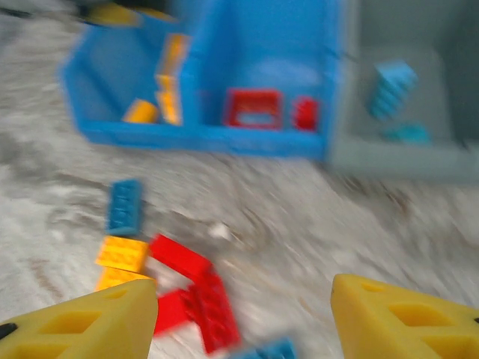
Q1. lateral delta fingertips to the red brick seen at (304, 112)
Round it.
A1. Right: 8 centimetres

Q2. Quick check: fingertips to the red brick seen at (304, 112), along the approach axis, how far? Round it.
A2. 28 centimetres

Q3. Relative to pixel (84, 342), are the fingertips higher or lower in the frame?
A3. Higher

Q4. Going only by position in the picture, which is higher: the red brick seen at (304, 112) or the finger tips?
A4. The red brick seen at (304, 112)

